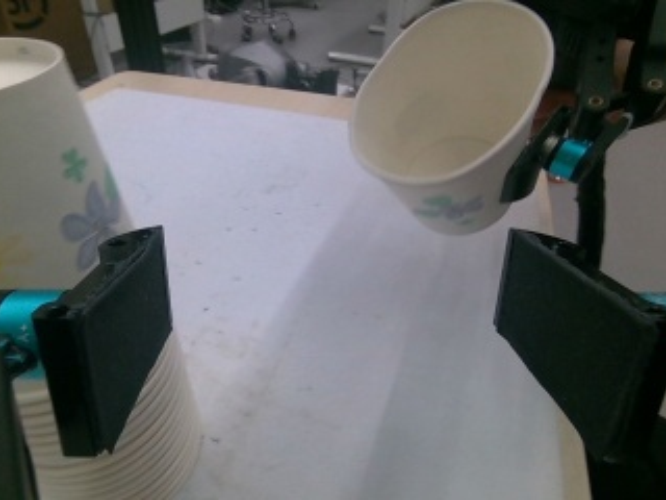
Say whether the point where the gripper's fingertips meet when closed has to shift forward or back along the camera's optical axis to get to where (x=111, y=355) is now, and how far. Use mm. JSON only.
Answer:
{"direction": "back", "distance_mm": 41}

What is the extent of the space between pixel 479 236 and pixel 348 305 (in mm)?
128

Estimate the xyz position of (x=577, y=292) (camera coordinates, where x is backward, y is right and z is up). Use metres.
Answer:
(-0.083, 0.042, -0.007)

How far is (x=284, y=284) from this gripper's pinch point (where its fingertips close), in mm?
185

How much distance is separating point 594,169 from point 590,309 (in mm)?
143

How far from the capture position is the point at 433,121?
0.740 feet

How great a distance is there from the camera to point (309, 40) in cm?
297.2

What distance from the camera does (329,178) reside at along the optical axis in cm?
40.7

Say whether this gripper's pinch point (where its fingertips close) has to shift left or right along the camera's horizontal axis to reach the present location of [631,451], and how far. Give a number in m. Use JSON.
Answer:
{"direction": "right", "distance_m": 0.047}

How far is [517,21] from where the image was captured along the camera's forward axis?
18.4 cm

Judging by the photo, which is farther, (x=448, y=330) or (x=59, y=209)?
(x=448, y=330)

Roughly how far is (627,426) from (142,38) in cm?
143.6

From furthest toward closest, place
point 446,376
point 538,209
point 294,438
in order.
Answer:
point 538,209 > point 446,376 > point 294,438

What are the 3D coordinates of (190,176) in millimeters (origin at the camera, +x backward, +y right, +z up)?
(-396, -128, 66)

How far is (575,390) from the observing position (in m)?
0.083

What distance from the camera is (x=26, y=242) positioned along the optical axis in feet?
0.327

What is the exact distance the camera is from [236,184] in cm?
39.0

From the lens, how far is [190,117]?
19.52 inches

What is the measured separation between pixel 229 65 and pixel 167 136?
166.2 cm

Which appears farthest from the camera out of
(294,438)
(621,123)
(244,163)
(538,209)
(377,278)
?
(244,163)

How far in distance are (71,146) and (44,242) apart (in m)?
0.024

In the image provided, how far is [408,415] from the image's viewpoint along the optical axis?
0.750 ft

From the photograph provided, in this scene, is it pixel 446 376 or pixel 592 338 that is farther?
pixel 446 376

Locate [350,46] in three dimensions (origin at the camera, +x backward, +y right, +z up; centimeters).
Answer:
(-288.8, 10.7, 129.1)

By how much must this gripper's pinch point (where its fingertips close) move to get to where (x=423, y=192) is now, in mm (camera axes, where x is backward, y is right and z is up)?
(-72, 36, 30)

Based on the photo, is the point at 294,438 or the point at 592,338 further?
the point at 294,438
